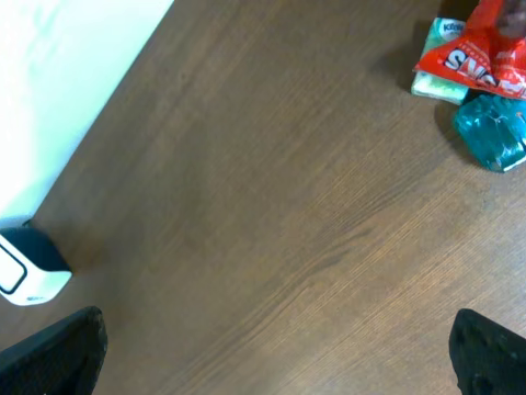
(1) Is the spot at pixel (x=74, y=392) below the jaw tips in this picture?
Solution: Yes.
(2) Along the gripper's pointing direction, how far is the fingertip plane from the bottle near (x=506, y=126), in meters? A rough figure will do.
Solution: It's 0.26 meters.
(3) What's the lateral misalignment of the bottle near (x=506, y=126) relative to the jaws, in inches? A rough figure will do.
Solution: I'd say 8 inches to the right.
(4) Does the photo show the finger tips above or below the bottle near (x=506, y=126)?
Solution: In the photo, the finger tips are below the bottle near (x=506, y=126).
